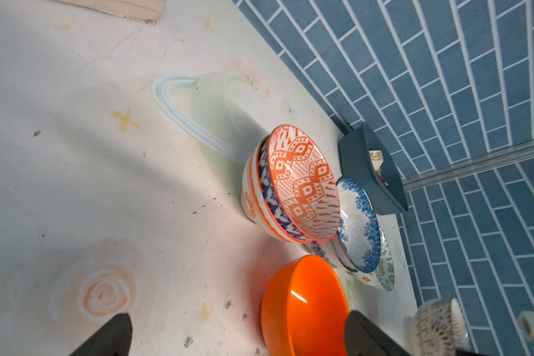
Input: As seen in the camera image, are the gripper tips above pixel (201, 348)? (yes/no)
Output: yes
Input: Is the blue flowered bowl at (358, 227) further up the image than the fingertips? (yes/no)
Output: yes
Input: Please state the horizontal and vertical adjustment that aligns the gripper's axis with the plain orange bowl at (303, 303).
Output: 0.079 meters to the right, 0.140 meters down
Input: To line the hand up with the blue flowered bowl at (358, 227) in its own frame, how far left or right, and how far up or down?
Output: 0.177 meters to the right, 0.102 meters down
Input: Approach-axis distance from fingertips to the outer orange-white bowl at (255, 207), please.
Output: 0.119 meters
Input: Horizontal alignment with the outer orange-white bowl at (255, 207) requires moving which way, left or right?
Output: right
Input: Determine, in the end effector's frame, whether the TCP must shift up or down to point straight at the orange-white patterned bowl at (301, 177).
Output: down
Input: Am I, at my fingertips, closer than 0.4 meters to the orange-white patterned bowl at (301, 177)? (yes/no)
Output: yes
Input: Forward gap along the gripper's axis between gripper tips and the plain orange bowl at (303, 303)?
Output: 0.113 meters
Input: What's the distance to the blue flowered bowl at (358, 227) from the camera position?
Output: 0.320 meters
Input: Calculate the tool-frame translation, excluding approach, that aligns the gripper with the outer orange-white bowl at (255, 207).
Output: 0.018 meters to the right, 0.021 meters down
